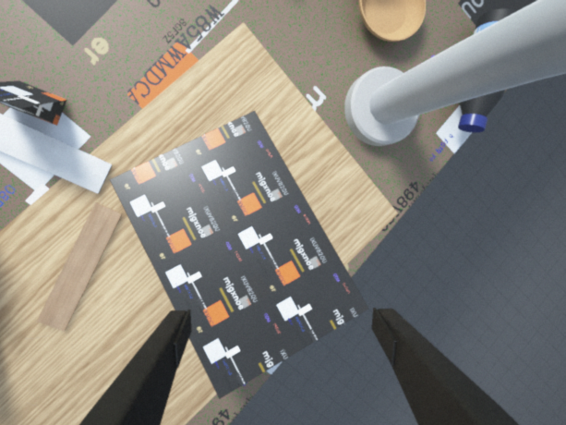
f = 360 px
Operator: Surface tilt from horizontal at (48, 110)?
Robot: roughly 90°
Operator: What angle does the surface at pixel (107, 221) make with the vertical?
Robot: roughly 90°
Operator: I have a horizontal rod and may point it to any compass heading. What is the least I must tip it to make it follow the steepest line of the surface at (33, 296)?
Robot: roughly 0°
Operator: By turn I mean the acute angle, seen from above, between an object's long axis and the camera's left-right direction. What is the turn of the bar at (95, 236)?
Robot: roughly 64°
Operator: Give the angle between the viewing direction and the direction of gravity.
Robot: roughly 14°
